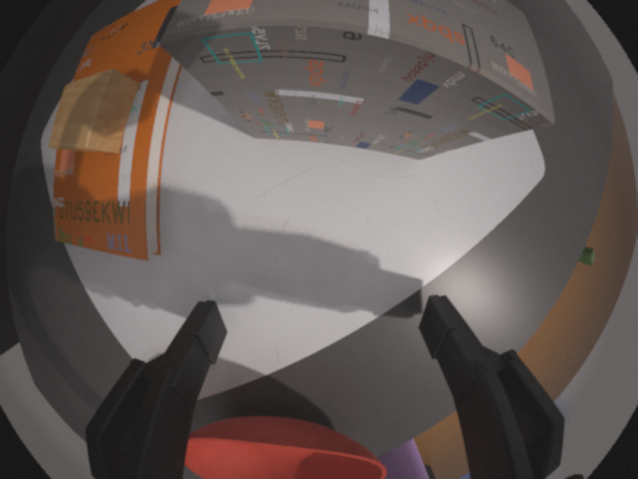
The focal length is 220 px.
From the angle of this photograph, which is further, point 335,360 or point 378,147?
point 335,360

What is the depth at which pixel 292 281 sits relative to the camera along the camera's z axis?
105 millimetres

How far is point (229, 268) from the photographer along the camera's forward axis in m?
0.103

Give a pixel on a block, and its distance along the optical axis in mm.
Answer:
[105,122], 59 mm

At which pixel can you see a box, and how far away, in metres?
(367, 70), 0.032 metres

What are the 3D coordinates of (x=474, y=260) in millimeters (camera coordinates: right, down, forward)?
(90, 12, 108)

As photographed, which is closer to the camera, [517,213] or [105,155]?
[105,155]

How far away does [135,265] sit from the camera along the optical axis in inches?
3.98

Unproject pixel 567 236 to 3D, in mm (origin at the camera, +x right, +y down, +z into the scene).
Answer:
(222, -3, 109)

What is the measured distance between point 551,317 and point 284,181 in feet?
6.409

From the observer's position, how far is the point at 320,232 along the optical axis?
0.332 feet

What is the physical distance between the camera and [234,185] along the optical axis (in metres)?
0.096

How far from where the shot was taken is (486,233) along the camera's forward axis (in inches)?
4.10

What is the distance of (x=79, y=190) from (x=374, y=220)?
17.8cm

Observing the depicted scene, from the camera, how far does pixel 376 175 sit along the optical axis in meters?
0.097

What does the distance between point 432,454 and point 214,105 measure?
8.058 feet

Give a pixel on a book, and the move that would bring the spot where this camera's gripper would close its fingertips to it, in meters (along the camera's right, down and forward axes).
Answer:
[131,175], offset (-0.095, -0.071, -0.023)

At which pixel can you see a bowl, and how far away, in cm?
(276, 458), 13.4 cm

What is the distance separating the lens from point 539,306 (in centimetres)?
12.0

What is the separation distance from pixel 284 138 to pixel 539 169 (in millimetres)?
172
